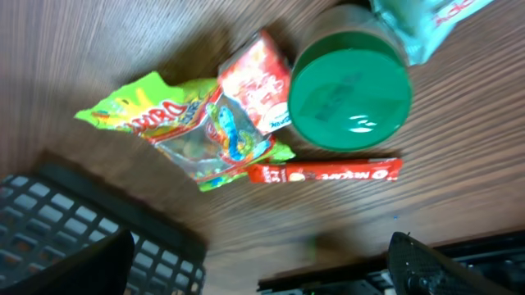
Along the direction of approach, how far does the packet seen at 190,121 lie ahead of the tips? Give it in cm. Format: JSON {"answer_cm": 17.1}
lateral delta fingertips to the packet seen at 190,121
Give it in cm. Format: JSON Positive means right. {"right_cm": -6.8}
